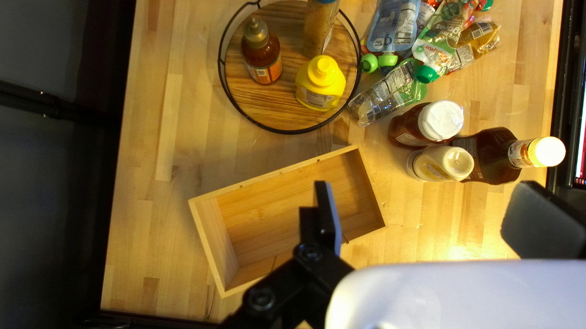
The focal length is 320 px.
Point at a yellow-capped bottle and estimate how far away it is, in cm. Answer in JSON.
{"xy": [320, 80], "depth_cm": 41.4}
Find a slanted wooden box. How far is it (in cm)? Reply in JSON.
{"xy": [247, 213], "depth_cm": 56.3}
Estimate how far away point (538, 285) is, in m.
0.07
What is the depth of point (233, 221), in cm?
56.3
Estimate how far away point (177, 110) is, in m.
0.58
